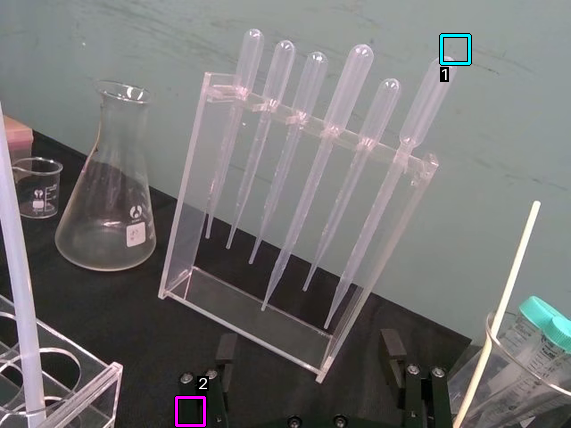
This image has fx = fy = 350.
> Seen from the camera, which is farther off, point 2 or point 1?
point 1
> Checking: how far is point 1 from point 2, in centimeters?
approximately 58.5 cm
